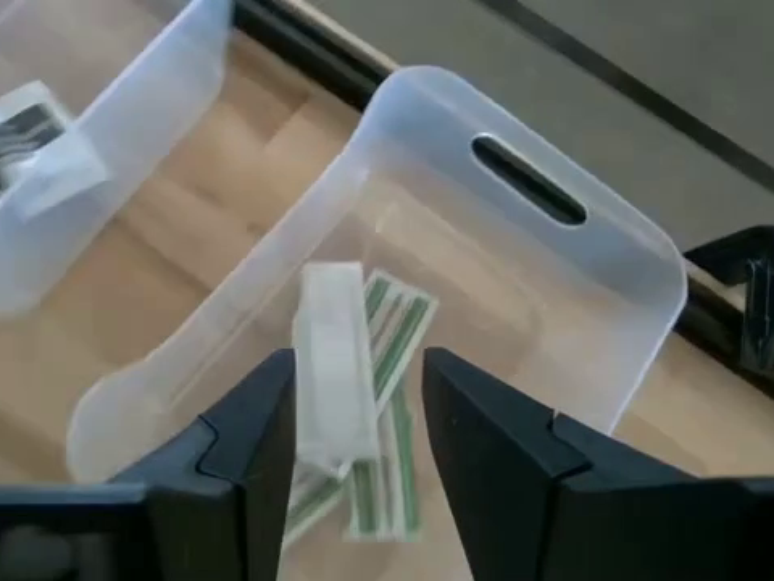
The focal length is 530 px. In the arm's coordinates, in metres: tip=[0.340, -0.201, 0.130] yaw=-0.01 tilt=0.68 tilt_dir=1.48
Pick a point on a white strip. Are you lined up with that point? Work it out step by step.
White strip: pixel (332, 363)
Spot straight below the gripper: (324, 420)
Gap right in the image ≈ 0.004 m
Gap up in the image ≈ 0.024 m
Image right, in the arm's axes = (cos(yaw), sin(yaw)) = (cos(-0.01), sin(-0.01)) = (1.000, -0.010)
Image up, in the arm's axes = (-sin(yaw), cos(yaw)) = (0.010, 1.000)
Move = gap right * image right + gap up * image up = 0.004 * (1.000, -0.010) + 0.024 * (0.010, 1.000) = (0.004, 0.024) m
Goal = tip + move = (0.340, -0.201) + (0.004, 0.024) = (0.344, -0.177) m
Distance to move = sqrt(0.004^2 + 0.024^2) = 0.024 m
Lined up (within 0.02 m)? 0.024 >= 0.02, so no
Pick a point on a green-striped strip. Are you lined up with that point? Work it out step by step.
Green-striped strip: pixel (384, 410)
Spot straight below the gripper: (324, 420)
Gap right in the image ≈ 0.028 m
Gap up in the image ≈ 0.005 m
Image right, in the arm's axes = (cos(yaw), sin(yaw)) = (cos(-0.01), sin(-0.01)) = (1.000, -0.010)
Image up, in the arm's axes = (-sin(yaw), cos(yaw)) = (0.010, 1.000)
Move = gap right * image right + gap up * image up = 0.028 * (1.000, -0.010) + 0.005 * (0.010, 1.000) = (0.028, 0.005) m
Goal = tip + move = (0.340, -0.201) + (0.028, 0.005) = (0.368, -0.196) m
Distance to move = sqrt(0.028^2 + 0.005^2) = 0.028 m
Lined up (within 0.02 m)? 0.028 >= 0.02, so no
